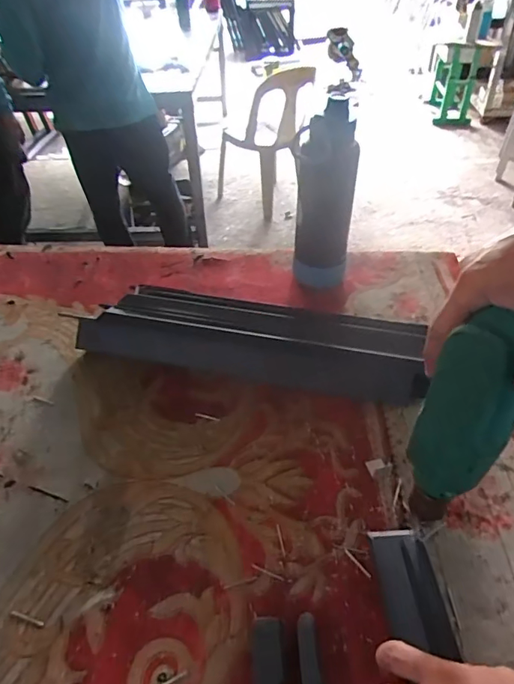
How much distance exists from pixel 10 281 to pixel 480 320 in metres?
0.784

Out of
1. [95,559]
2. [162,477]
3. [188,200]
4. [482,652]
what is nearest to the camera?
[482,652]

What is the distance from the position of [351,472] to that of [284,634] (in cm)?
19.7

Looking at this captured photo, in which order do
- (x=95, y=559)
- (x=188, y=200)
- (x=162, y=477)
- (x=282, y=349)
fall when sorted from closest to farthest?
(x=95, y=559) → (x=162, y=477) → (x=282, y=349) → (x=188, y=200)

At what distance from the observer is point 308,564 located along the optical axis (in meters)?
0.492

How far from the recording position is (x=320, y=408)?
2.132 ft

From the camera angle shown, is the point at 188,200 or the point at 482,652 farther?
the point at 188,200

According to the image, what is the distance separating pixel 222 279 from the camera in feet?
2.870

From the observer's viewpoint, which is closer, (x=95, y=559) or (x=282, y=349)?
(x=95, y=559)

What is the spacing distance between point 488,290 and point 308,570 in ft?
1.074

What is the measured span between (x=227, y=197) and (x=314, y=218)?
2.166 m

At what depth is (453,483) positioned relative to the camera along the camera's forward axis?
0.382m

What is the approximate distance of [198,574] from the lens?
19.10 inches

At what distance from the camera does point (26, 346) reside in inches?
29.13

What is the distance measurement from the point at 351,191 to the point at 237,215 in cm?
213.8

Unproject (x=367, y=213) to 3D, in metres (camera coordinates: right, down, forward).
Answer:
(0.630, -0.732, 2.763)

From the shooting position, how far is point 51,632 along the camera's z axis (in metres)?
0.448

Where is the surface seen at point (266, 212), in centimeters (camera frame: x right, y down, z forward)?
(5.4, -74.1, 278.0)

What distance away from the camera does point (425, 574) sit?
0.483 meters

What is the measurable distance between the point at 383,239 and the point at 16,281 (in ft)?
6.778

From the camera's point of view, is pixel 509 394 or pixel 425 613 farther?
pixel 425 613

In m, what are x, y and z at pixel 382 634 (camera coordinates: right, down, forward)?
(0.115, 0.268, 0.443)

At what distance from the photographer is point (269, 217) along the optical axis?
2.746m
